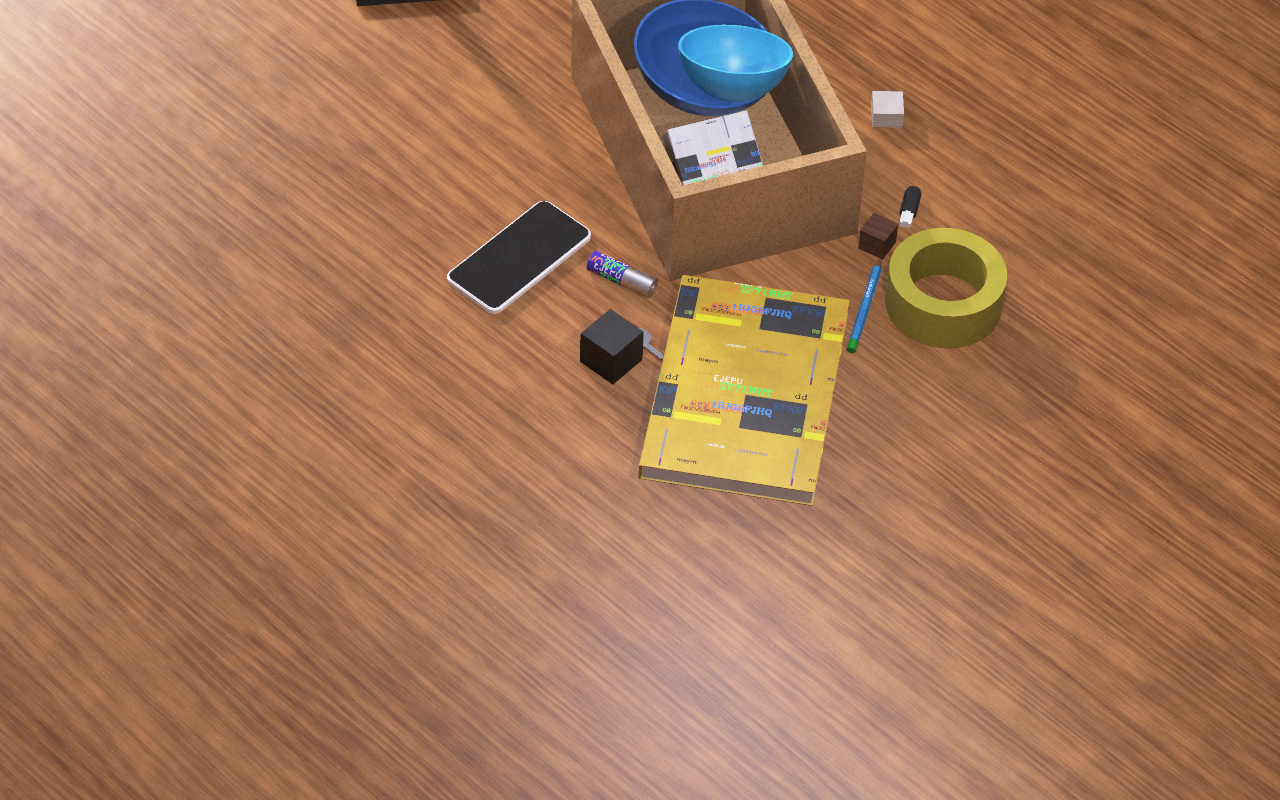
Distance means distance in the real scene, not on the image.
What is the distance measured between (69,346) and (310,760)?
21.22 inches

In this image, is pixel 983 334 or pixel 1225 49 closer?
pixel 983 334

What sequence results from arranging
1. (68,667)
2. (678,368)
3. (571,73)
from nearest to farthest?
(68,667) → (678,368) → (571,73)

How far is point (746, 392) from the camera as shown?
3.23m

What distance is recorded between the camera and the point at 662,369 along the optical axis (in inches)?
127.74

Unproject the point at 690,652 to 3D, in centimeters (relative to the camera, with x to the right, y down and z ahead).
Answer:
(4.6, 22.8, 306.2)

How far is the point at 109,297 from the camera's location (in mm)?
3312

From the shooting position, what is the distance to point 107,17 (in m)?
3.56

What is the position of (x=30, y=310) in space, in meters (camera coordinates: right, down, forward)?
(-0.594, -0.087, 3.299)

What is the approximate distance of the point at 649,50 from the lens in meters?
3.43

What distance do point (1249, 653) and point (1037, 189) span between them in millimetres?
590

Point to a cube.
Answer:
(611, 346)

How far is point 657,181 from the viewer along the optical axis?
10.807ft

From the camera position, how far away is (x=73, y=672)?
303.0 centimetres

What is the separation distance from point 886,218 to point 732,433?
0.31 meters

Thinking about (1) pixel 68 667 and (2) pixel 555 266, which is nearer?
(1) pixel 68 667

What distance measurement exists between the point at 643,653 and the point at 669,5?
2.403 ft

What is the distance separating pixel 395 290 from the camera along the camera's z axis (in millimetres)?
3327
